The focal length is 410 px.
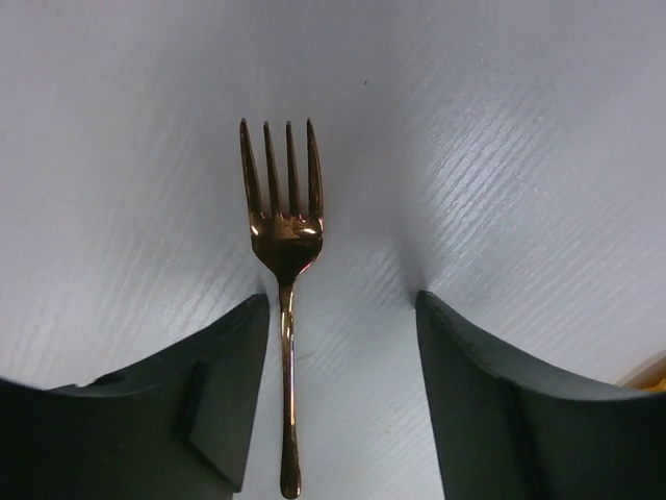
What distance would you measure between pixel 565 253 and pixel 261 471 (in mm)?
179

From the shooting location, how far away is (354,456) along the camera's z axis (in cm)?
20.2

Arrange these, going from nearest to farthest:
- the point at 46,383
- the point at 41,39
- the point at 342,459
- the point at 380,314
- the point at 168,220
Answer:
the point at 41,39, the point at 168,220, the point at 380,314, the point at 46,383, the point at 342,459

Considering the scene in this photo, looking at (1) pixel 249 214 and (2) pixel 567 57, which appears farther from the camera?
(1) pixel 249 214

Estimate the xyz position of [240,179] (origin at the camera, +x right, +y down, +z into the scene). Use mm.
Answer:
(-29, -21, 122)

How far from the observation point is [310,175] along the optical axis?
0.12 meters

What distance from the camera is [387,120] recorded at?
0.370 ft

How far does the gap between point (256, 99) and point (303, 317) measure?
0.259ft

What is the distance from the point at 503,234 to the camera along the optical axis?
13.2 cm

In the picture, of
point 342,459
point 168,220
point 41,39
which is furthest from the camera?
point 342,459

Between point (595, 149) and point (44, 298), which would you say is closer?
point (595, 149)

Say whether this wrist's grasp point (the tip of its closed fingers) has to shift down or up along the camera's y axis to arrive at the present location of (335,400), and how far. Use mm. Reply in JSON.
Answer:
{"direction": "down", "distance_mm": 47}

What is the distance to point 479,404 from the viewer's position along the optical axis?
0.251 ft

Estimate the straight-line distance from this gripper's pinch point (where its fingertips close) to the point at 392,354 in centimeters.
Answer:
3.3

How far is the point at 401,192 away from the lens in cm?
12.5

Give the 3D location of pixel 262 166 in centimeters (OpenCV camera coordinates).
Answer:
(-2.2, -2.5, 12.0)

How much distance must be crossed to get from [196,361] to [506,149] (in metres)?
0.10

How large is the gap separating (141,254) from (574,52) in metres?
0.14

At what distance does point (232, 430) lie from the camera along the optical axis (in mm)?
99

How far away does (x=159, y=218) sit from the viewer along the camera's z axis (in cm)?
13.0

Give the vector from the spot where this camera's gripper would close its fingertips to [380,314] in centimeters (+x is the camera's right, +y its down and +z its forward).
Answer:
(1.5, 0.4, 0.2)

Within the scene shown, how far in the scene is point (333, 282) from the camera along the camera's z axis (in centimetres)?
14.4

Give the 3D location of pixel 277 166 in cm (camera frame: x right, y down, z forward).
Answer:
(-1.8, -2.5, 12.0)

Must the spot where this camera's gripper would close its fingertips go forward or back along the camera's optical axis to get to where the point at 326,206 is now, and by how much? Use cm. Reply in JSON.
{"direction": "back", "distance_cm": 2.2}

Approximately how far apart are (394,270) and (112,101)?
99 mm

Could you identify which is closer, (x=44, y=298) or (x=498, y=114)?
(x=498, y=114)

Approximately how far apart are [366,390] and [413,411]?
0.03 m
